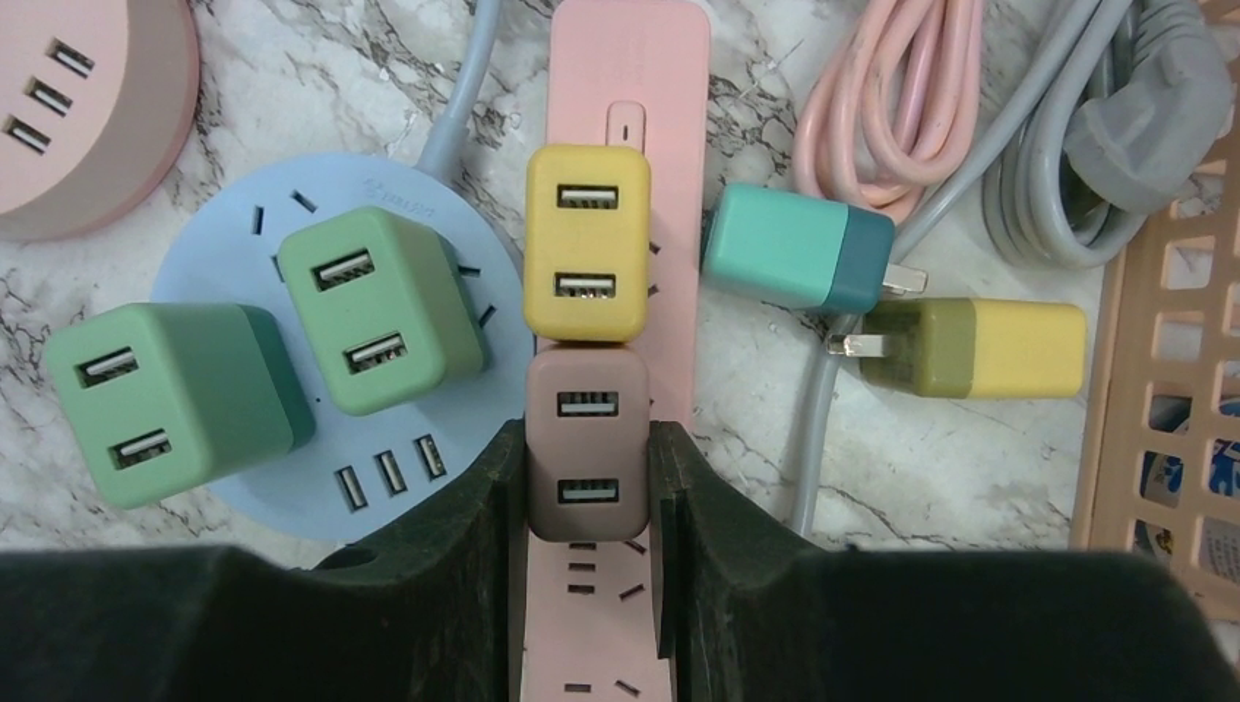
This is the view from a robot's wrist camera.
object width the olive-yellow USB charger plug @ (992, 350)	2.5 cm
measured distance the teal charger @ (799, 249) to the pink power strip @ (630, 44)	7.2 cm
